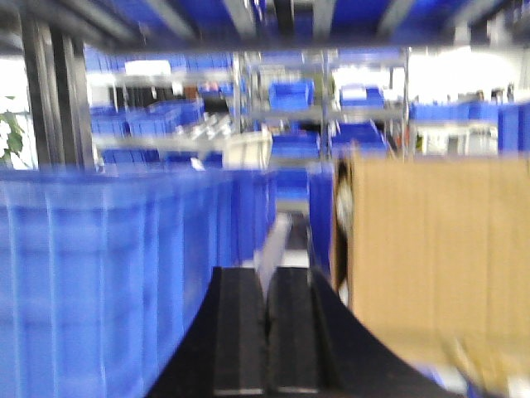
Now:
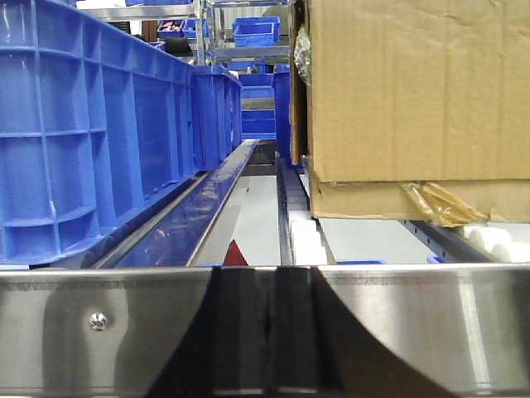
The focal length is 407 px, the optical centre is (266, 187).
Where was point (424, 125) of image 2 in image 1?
[464, 284]
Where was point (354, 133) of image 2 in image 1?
[392, 285]
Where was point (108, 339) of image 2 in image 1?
out of view
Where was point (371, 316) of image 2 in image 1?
out of view
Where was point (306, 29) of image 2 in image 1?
[347, 181]
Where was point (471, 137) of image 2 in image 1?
[512, 300]
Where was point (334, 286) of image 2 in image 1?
out of view
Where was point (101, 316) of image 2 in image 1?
out of view
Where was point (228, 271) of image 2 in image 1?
on the gripper
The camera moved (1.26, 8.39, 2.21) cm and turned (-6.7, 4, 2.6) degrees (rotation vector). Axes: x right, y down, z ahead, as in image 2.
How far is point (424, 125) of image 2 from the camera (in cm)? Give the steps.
In image 1: (464, 284)
Lens distortion: small
Without the rotation = (464, 284) rotated by (6.7, -4, -2.6) degrees = (429, 225)
Disparity in y = 225 − 125 = 100 px
Pixels from centre = 225 − 187 = 38 px
Depth = (focal length × move down − pixels from centre × move ahead) ÷ disparity = (407 × 8.39 − 38 × 2.21) ÷ 100 = (3414.73 − 83.98) ÷ 100 = 3330.75 ÷ 100 = 33.3 cm
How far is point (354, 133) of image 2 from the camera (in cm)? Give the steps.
In image 1: (392, 285)
Lens distortion: small
Without the rotation = (392, 285) rotated by (6.7, -4, -2.6) degrees = (362, 230)
Disparity in y = 230 − 133 = 97 px
Pixels from centre = 230 − 187 = 43 px
Depth = (focal length × move down − pixels from centre × move ahead) ÷ disparity = (407 × 8.39 − 43 × 2.21) ÷ 97 = (3414.73 − 95.03) ÷ 97 = 3319.7 ÷ 97 = 34.2 cm
